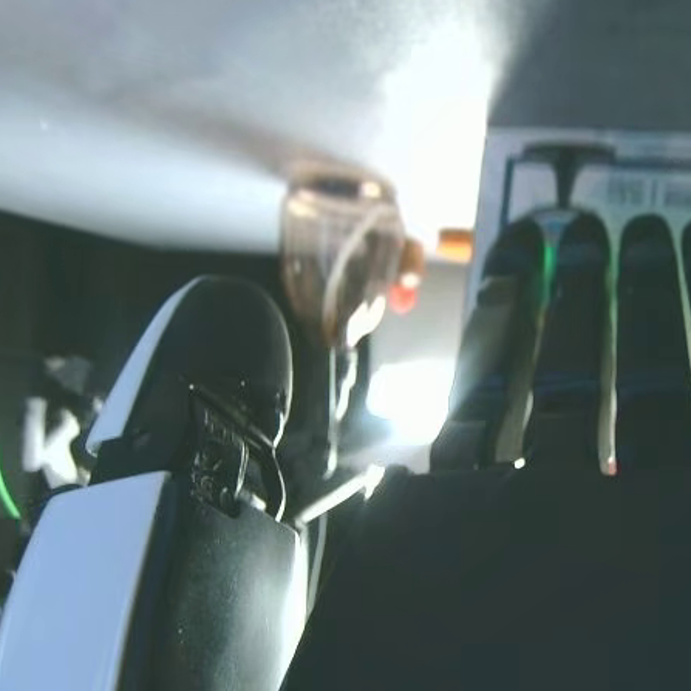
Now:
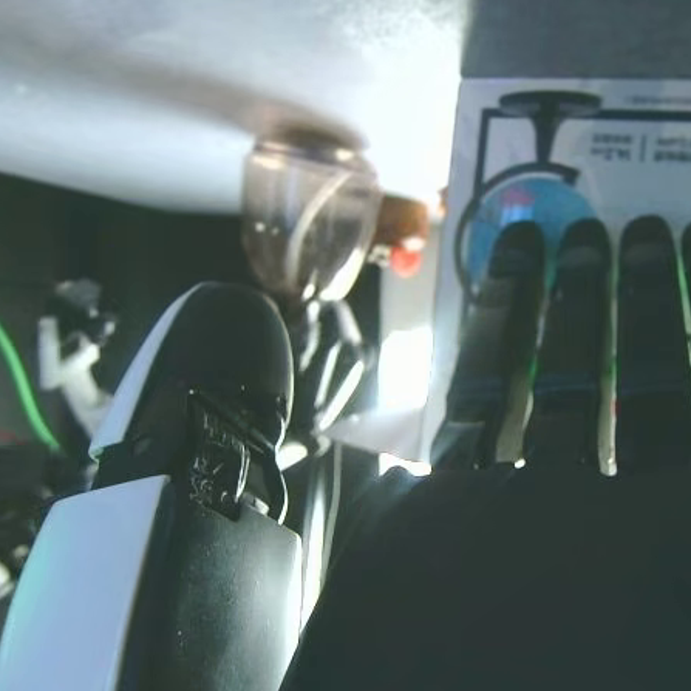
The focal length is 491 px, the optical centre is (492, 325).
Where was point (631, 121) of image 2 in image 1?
[643, 169]
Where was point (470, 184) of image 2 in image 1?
[495, 226]
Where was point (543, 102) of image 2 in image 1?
[562, 150]
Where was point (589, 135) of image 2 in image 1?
[605, 181]
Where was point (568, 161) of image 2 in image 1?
[586, 205]
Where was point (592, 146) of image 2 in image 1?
[608, 191]
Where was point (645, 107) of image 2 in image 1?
[654, 156]
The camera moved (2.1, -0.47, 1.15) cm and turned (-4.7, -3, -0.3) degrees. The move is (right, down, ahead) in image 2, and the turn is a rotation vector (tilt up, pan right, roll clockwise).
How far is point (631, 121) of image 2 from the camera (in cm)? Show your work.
Same point in image 1: (643, 169)
Lens distortion: small
Without the rotation = (643, 169) rotated by (4.7, 3, 0.3) degrees = (678, 121)
Disparity in x = 678 - 631 = 47 px
Pixels from centre = 678 - 492 = 186 px
Depth = (focal length * move right - pixels from centre * move ahead) / disparity = (491 * 2.1 - 186 * 1.15) / 47 = (1031.1 - 213.9) / 47 = 817.2 / 47 = 17.4 cm
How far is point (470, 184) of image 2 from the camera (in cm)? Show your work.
Same point in image 1: (495, 226)
Lens distortion: small
Without the rotation = (495, 226) rotated by (4.7, 3, 0.3) degrees = (522, 183)
Disparity in x = 522 - 470 = 52 px
Pixels from centre = 522 - 492 = 30 px
Depth = (focal length * move right - pixels from centre * move ahead) / disparity = (491 * 2.1 - 30 * 1.15) / 52 = (1031.1 - 34.5) / 52 = 996.6 / 52 = 19.2 cm
